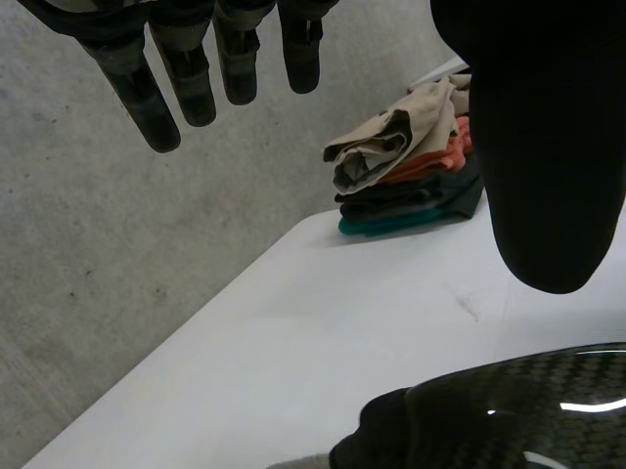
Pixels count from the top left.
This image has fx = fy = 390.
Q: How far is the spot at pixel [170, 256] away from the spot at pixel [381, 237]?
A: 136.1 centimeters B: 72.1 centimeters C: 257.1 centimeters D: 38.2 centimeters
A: D: 38.2 centimeters
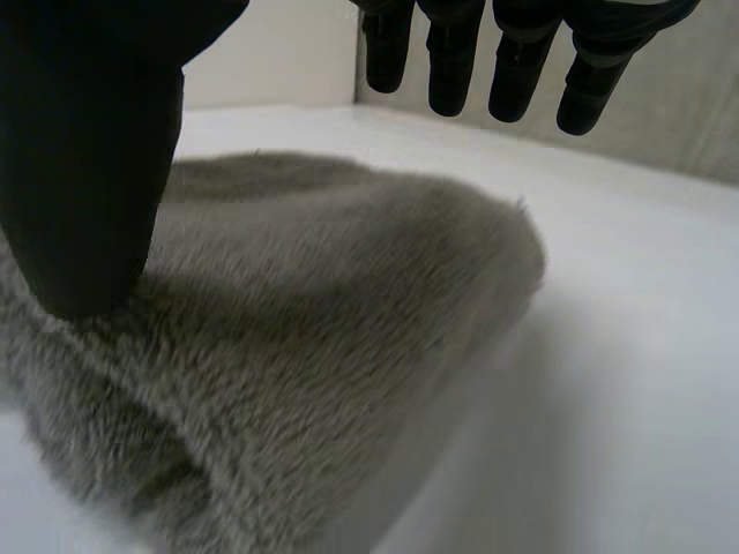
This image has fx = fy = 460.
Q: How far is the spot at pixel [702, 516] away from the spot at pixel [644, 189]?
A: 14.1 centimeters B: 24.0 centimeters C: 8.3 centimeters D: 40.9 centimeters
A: D: 40.9 centimeters
